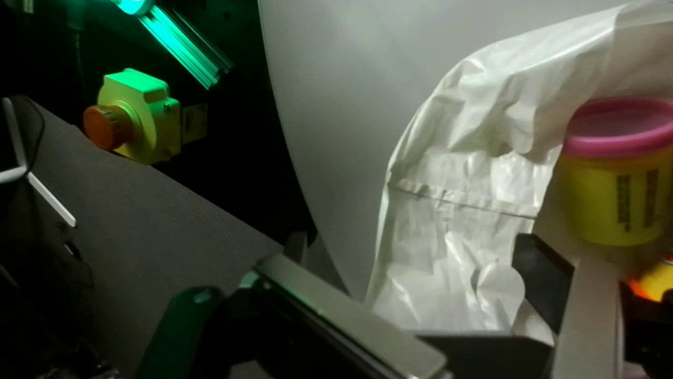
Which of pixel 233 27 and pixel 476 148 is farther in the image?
pixel 233 27

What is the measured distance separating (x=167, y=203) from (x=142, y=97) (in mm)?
2138

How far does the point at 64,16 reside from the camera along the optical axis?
1.432ft

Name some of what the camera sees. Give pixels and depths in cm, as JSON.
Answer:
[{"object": "yellow container", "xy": [604, 200], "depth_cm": 16.4}]

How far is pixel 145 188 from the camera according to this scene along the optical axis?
2344 mm

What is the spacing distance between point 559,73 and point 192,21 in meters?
0.326

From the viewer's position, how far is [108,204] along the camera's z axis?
261.5 cm

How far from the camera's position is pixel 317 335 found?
3.47 inches

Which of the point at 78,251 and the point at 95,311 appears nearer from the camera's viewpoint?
the point at 78,251

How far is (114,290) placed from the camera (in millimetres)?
3045

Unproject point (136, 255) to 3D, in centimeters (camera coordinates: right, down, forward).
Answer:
(-141.1, 44.8, 270.3)

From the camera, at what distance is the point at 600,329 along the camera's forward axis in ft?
0.284

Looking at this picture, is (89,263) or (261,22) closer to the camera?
(261,22)

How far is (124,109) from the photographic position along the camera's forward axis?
0.366 metres

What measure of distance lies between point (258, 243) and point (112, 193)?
117.0 centimetres

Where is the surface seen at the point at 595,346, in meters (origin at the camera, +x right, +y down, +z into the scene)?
(0.053, 0.032, 0.079)

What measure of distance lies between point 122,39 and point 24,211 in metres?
3.819

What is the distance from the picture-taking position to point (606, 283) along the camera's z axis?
0.383ft
